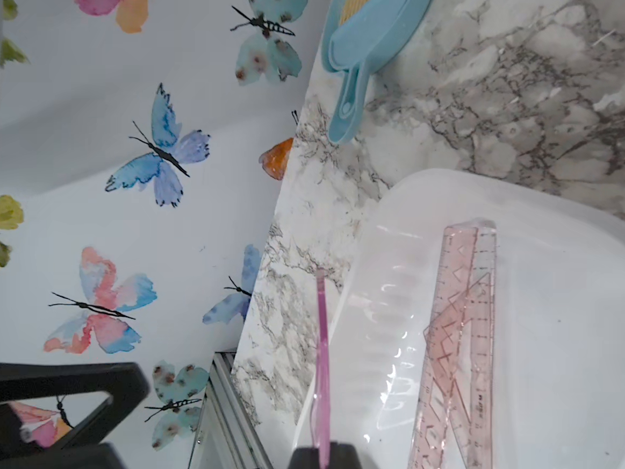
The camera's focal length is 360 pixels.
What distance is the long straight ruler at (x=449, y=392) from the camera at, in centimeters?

23.0 cm.

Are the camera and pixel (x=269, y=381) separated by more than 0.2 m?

Yes.

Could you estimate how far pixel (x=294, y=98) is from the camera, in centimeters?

53.0 cm.

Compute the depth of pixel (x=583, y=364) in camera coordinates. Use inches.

6.9 in.

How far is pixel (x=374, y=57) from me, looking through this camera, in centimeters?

33.0 cm.

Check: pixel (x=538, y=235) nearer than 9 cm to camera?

No.

